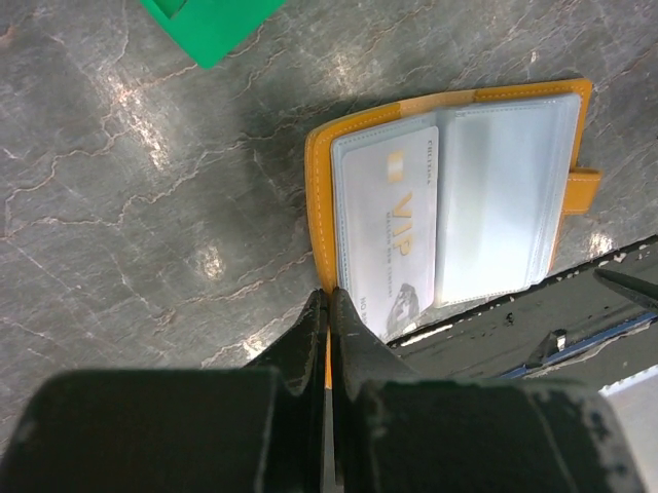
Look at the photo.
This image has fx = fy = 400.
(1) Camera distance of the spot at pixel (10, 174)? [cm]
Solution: Around 14.4 centimetres.
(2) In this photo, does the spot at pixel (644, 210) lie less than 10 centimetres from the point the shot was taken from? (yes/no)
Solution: no
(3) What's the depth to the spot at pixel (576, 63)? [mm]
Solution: Looks like 182 millimetres.
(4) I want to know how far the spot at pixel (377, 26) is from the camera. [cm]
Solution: 15.4 centimetres or so.
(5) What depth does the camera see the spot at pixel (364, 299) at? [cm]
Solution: 15.9 centimetres.
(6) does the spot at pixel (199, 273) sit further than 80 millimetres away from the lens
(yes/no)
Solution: yes
